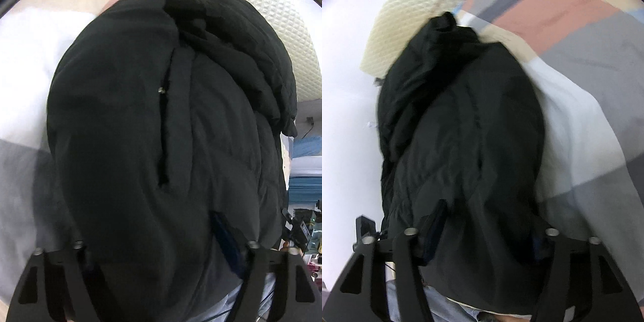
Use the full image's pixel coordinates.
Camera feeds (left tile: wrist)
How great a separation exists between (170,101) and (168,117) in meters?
0.02

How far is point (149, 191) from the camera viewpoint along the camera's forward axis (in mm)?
87

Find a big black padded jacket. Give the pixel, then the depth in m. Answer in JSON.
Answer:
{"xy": [149, 139], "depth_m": 0.095}

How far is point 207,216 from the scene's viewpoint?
0.351 feet

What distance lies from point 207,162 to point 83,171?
0.302 ft

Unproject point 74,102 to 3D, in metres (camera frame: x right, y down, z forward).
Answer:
(-0.049, -0.033, 0.071)

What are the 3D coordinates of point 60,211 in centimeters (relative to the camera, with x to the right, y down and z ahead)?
(-8.7, 4.1, 10.5)

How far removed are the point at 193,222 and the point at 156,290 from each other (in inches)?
2.09

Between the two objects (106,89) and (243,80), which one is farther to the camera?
(243,80)

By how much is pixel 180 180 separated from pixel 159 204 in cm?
2.1

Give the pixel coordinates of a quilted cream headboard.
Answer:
(299, 52)

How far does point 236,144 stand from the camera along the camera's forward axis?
14.8cm

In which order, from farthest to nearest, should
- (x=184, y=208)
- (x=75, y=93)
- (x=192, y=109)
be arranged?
(x=192, y=109)
(x=184, y=208)
(x=75, y=93)

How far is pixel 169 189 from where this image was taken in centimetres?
9.5

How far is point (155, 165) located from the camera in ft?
0.31

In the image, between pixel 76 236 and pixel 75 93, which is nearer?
pixel 75 93

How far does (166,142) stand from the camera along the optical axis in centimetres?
10.2

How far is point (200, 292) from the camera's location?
8.8cm

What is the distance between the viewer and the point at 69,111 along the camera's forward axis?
0.07 metres
